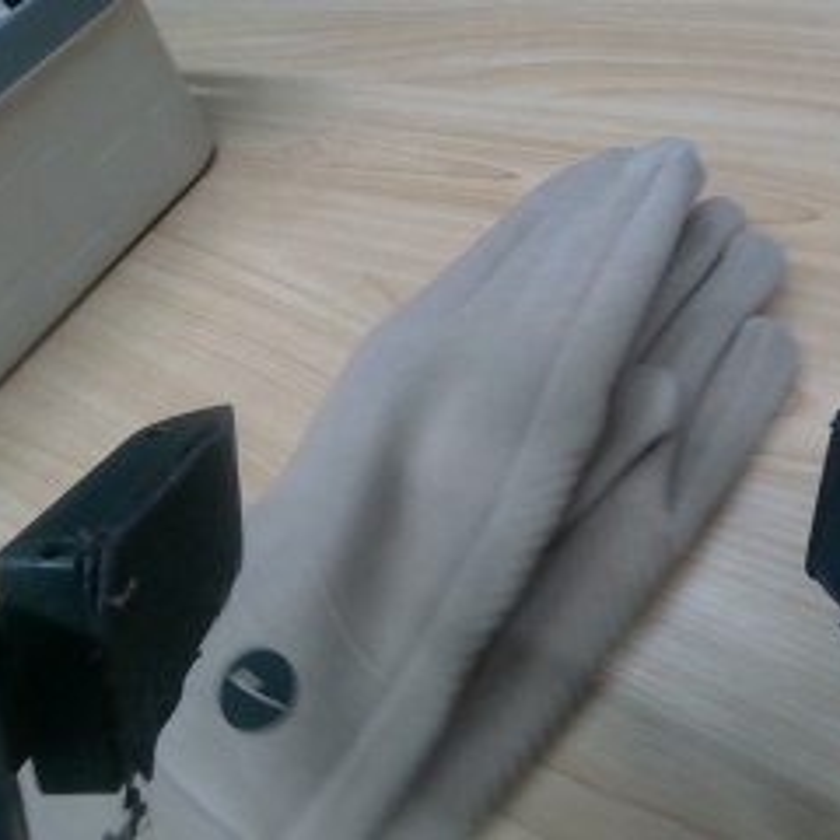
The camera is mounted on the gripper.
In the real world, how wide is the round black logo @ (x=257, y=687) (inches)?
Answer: 0.6in
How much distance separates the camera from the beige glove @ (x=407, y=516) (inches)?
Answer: 6.3in
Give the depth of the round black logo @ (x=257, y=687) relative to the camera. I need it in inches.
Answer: 5.7in
